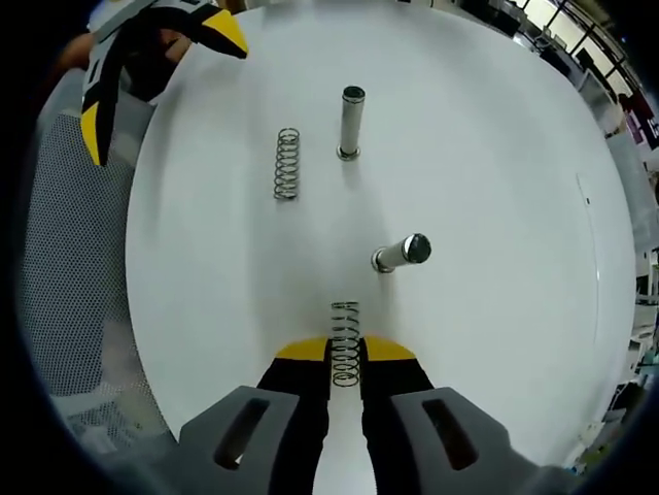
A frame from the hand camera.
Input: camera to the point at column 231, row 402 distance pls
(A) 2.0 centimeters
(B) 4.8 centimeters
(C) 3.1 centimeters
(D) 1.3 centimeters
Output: B
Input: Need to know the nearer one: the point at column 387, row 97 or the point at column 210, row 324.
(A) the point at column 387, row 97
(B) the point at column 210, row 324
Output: B
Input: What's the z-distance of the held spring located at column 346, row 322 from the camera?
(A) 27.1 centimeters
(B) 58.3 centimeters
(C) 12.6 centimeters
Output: C
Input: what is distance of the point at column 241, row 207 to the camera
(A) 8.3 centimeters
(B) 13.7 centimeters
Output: B
